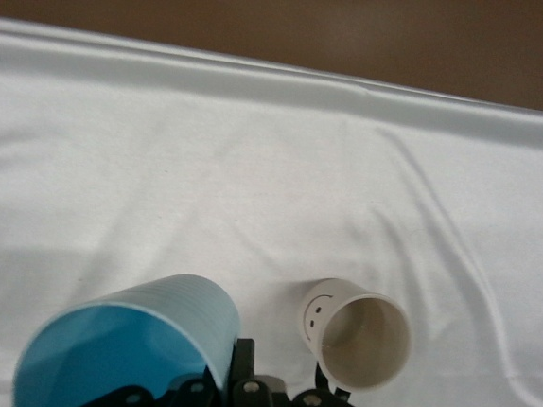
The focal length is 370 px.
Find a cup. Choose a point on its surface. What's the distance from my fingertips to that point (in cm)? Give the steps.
Where the fingertips would meet: pixel (233, 370), depth: about 16.4 cm
Cup: pixel (353, 328), depth: about 41.4 cm
Forward = object depth - fingertip depth = 41.4 - 16.4 = 25.0 cm
Right of the fingertips: about 12.0 cm
Down from the fingertips: about 4.8 cm
Distance = sqrt(forward^2 + right^2 + down^2) = sqrt(25.0^2 + 12.0^2 + 4.8^2) = 28.1 cm
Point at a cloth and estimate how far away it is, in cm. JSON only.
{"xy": [117, 163], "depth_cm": 37.1}
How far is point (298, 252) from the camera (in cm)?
40.9
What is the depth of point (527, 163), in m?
0.444
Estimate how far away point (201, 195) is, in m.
0.387
